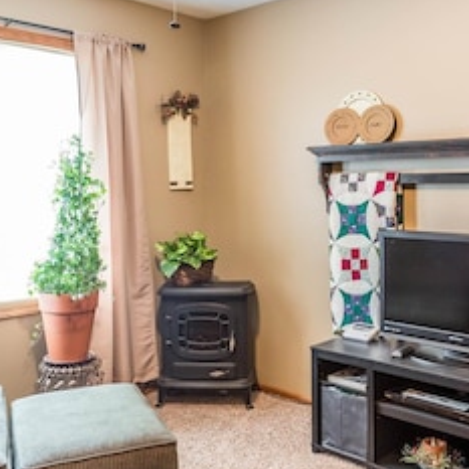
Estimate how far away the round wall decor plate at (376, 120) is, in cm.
342.8
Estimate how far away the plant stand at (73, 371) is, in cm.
321.3
